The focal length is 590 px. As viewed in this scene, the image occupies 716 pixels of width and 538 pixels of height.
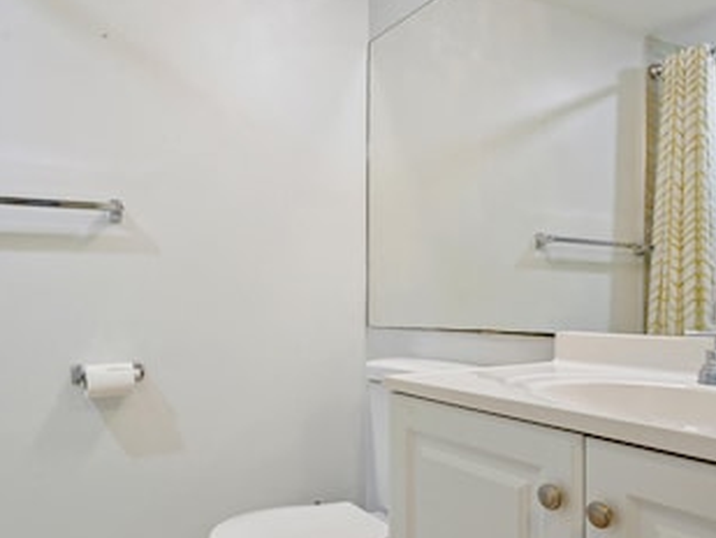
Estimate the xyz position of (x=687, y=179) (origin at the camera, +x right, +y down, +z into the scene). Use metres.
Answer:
(0.64, -0.17, 1.30)

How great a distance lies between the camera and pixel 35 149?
1.39 meters

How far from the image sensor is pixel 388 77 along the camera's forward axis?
6.32 ft

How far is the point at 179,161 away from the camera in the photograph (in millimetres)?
1595

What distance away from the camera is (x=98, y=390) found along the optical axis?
137cm

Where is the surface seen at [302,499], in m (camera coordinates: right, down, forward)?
(-0.18, 0.71, 1.77)

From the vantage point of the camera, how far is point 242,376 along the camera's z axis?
1.68 m

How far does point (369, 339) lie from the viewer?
1.93m

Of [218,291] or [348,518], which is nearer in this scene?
[348,518]

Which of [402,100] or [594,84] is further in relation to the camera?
[402,100]

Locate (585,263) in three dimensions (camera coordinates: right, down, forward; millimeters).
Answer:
(504, -9, 1447)

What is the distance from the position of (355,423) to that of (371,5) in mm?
1362

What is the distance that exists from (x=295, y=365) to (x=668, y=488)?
3.93ft

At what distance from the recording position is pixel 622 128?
139 cm

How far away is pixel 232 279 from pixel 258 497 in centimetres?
65

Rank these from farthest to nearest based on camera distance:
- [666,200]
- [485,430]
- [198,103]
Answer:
[198,103]
[666,200]
[485,430]

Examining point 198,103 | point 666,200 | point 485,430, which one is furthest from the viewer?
point 198,103

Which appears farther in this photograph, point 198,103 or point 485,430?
point 198,103

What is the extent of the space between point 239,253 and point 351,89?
0.68 meters

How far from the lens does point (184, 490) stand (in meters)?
1.56

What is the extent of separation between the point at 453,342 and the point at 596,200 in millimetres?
530

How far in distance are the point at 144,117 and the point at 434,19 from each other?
88 cm

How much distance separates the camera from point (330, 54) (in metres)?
1.91
